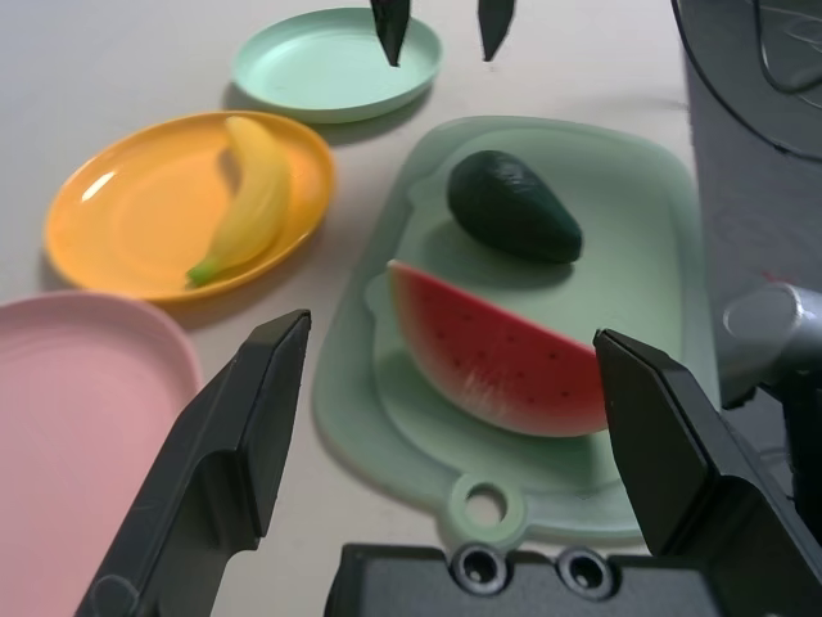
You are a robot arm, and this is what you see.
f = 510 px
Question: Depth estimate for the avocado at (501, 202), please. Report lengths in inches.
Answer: Looks like 11.8 inches.

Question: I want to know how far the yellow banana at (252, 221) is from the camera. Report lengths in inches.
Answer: Roughly 12.8 inches from the viewpoint.

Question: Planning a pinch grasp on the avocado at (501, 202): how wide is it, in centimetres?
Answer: 5.0 centimetres

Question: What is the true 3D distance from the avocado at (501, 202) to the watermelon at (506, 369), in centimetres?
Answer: Approximately 11.7 centimetres.

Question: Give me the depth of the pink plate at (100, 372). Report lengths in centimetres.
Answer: 28.1 centimetres, roughly.

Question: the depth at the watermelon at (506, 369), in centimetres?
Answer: It's 22.7 centimetres away.

